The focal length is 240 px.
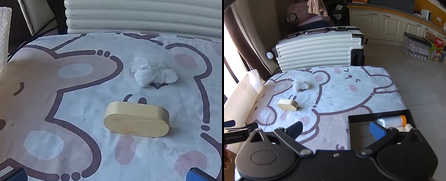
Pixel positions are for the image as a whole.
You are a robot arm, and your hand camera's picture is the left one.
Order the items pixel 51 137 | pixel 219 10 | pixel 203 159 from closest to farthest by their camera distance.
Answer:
pixel 203 159 → pixel 51 137 → pixel 219 10

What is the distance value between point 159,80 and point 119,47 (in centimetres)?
12.6

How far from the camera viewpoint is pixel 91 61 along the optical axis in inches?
18.52

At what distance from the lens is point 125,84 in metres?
0.421

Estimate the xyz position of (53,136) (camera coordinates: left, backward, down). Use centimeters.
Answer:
(8.5, -34.5, 6.7)

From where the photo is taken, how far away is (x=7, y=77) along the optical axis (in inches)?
17.87

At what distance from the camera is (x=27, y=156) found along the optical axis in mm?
321

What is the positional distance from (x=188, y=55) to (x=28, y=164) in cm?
36.7

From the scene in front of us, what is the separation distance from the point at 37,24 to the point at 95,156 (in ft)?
1.202

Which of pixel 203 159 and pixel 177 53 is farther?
pixel 177 53

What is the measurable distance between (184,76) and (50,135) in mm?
264

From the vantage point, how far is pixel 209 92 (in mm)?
408

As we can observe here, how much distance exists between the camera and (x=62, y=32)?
60.1 cm

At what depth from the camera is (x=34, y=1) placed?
1.599 ft

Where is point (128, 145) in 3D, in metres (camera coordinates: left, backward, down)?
(-0.024, -0.332, 0.077)

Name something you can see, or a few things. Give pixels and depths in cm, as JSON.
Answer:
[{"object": "crumpled white cloth", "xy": [152, 73], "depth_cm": 39.9}, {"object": "bear-print cloth", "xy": [75, 104], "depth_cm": 39.0}, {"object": "pale wooden oval block", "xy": [136, 124], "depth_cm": 32.7}]

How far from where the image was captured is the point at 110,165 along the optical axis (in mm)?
310

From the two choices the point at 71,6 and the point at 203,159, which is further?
the point at 71,6
